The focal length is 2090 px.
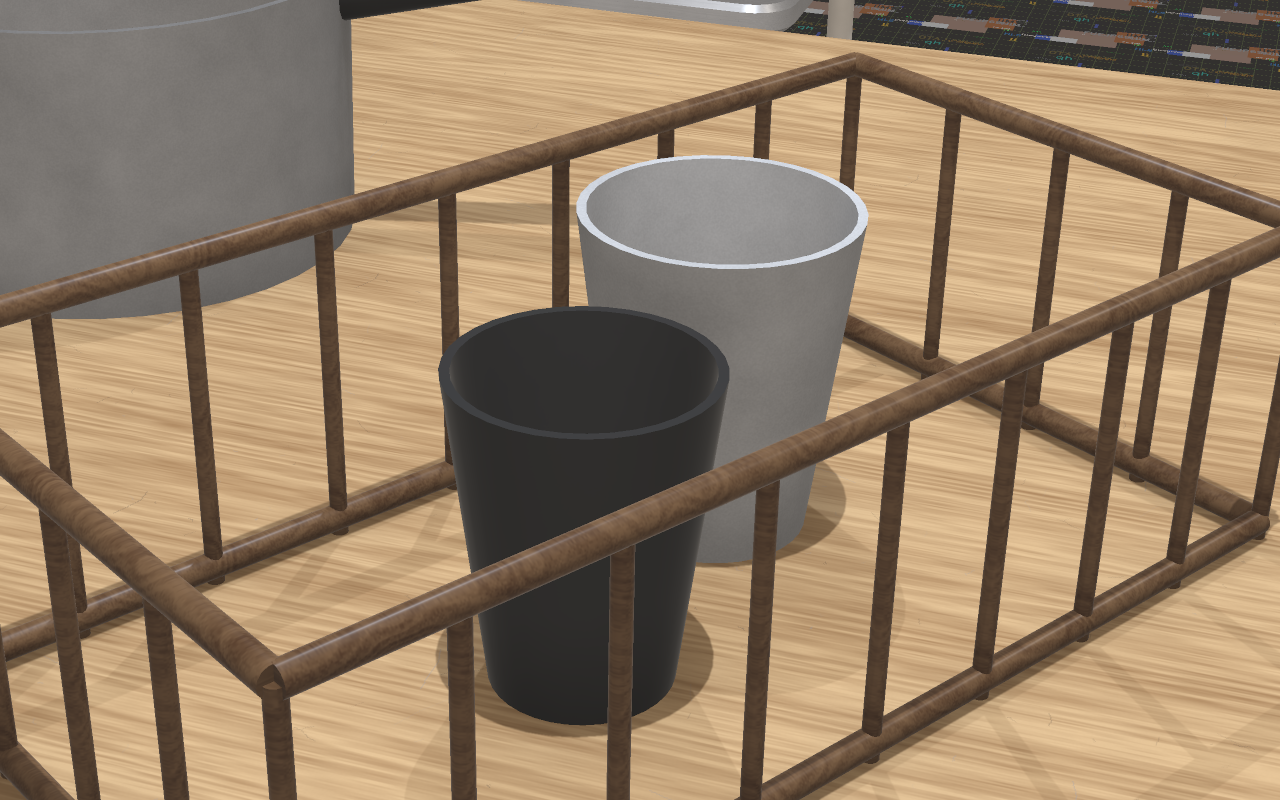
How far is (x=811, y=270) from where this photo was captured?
60.8 centimetres

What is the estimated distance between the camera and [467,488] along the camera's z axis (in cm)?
55.9

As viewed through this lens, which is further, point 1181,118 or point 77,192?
point 1181,118

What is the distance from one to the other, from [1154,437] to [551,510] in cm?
28.5

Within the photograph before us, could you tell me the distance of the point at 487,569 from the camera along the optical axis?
1.464 feet

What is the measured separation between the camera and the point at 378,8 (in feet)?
2.73

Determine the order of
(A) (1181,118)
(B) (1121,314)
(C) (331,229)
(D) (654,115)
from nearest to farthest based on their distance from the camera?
(B) (1121,314) → (C) (331,229) → (D) (654,115) → (A) (1181,118)

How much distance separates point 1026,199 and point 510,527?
1.478 ft

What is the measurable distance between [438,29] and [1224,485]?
56.7cm

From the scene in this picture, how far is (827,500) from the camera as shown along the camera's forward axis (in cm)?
69.7

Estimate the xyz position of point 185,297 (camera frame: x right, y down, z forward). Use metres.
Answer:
(-0.130, -0.029, 0.599)

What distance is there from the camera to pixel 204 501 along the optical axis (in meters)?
0.63

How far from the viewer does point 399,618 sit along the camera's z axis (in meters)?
0.43

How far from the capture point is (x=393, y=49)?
3.603 ft

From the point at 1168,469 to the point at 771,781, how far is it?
0.22 m

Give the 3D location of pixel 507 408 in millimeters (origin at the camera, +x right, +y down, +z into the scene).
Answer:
(-38, 2, 597)

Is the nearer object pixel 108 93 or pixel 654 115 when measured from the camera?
pixel 654 115

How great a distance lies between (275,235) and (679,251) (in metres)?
0.14

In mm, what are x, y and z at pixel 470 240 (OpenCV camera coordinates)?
(-71, -67, 881)

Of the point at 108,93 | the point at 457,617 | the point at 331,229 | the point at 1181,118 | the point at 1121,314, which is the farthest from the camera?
the point at 1181,118

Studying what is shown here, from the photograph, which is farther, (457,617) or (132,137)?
(132,137)

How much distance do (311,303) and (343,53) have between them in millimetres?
105

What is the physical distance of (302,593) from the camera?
641 millimetres
